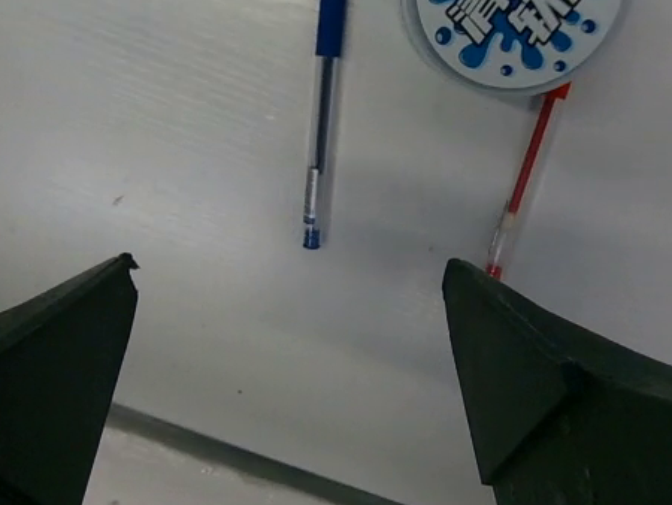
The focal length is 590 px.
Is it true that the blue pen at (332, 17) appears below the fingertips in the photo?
No
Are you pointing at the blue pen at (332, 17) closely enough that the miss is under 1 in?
Yes
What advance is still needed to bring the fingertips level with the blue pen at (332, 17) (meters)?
0.126
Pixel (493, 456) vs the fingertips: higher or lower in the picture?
Lower
